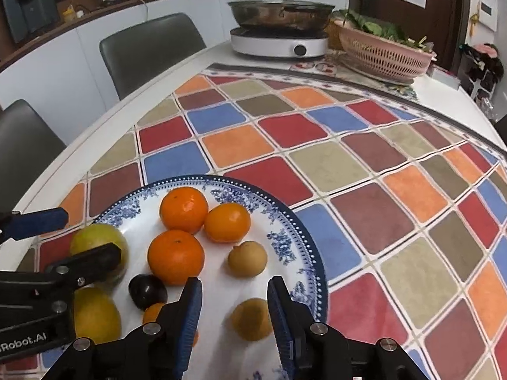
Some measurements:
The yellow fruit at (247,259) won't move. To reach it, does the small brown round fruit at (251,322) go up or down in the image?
Up
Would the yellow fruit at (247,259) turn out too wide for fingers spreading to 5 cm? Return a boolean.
False
